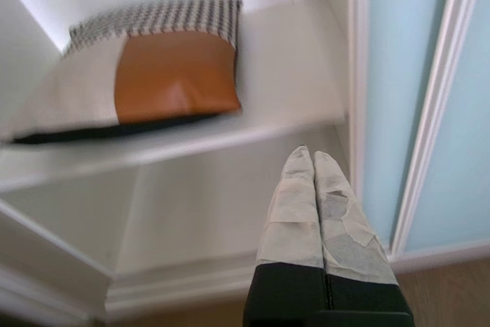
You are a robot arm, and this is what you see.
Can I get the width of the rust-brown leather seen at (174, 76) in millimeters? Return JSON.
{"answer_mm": 208}

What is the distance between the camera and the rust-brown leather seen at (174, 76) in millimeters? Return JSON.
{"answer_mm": 530}

